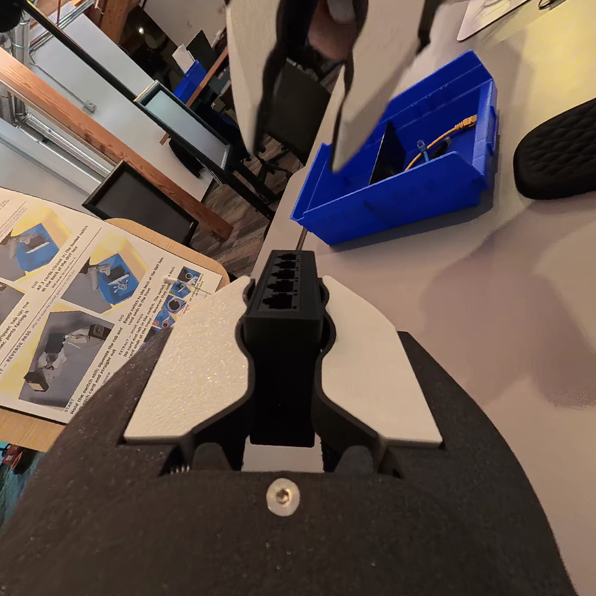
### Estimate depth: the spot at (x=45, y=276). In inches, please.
15.6 inches

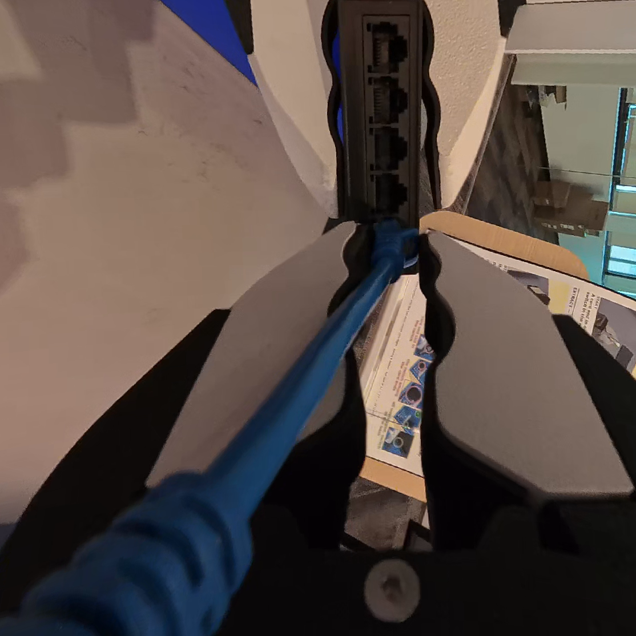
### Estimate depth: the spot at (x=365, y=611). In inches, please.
2.0 inches

